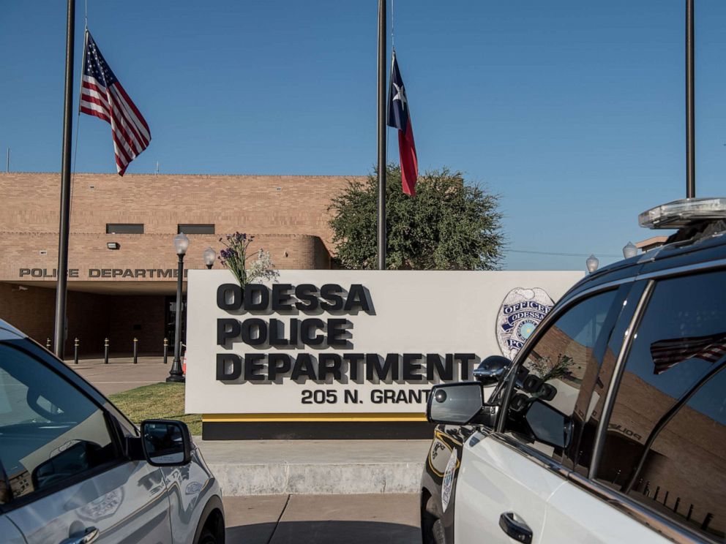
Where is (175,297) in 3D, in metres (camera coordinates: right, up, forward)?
(-10.41, -1.40, 43.72)

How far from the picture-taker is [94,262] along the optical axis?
34094 mm

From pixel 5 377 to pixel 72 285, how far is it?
117 ft

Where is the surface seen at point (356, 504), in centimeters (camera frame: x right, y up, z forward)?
(-6, -224, 757)

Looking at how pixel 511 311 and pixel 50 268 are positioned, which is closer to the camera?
pixel 511 311

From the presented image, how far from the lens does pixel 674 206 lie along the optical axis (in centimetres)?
222

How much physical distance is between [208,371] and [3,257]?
27355 mm

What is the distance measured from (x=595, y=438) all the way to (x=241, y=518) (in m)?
5.48

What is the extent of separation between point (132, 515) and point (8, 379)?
70 centimetres

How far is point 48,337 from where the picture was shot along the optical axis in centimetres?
3922

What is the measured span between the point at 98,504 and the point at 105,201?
42.3m

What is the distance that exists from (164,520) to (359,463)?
5207mm

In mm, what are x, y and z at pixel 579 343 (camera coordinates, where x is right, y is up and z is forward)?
(688, -227, 2508)

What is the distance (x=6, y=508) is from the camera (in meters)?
2.00

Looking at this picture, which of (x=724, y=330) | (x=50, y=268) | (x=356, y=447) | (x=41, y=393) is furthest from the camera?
(x=50, y=268)

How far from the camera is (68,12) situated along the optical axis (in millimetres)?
11492

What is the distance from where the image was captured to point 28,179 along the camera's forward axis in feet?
137

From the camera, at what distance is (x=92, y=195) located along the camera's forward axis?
42344 mm

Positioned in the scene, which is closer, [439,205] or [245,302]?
[245,302]

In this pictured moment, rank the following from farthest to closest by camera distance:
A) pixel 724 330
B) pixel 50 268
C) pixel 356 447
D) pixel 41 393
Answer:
pixel 50 268 → pixel 356 447 → pixel 41 393 → pixel 724 330

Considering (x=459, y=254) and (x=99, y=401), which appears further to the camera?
(x=459, y=254)

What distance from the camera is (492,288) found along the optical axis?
10.0 metres

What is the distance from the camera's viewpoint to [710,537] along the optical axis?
149cm
